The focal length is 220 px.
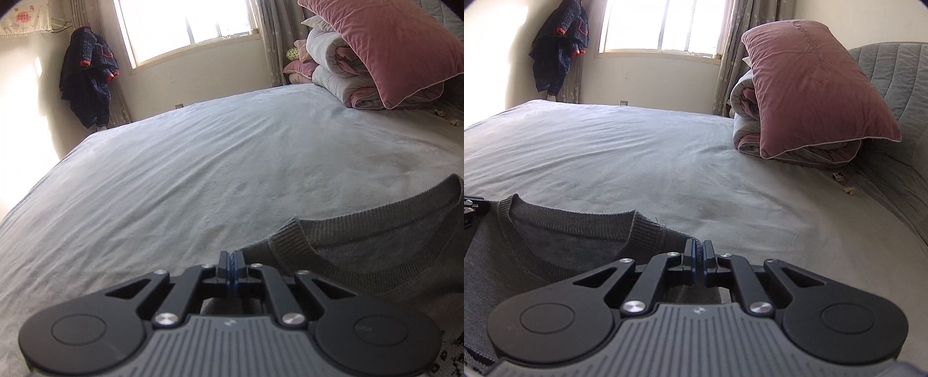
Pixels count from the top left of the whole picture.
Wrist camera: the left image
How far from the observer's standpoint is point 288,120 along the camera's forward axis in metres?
0.565

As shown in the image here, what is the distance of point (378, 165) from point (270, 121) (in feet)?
1.144

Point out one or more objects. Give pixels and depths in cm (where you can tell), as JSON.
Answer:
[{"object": "bright window", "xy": [185, 26]}, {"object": "grey sweater", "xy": [377, 248], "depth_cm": 16.0}, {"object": "rolled quilt", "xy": [333, 66], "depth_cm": 56.6}]

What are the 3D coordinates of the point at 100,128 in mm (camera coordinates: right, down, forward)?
(-1311, -762, 1807)

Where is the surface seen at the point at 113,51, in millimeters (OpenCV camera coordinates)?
(-1251, -1648, 1647)

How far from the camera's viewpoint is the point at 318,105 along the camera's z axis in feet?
2.097

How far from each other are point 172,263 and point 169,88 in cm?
221.8

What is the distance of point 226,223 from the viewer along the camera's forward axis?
10.86 inches

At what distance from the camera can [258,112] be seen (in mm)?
691

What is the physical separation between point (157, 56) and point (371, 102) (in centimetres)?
214.4

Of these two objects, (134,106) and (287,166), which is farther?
(134,106)

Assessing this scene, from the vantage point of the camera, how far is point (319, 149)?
388mm

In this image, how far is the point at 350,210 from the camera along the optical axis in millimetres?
242

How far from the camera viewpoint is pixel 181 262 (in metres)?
0.240

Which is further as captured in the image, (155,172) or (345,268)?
(155,172)

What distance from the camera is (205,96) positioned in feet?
6.636

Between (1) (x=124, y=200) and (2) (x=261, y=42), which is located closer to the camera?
(1) (x=124, y=200)

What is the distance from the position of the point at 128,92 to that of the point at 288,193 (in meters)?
2.370
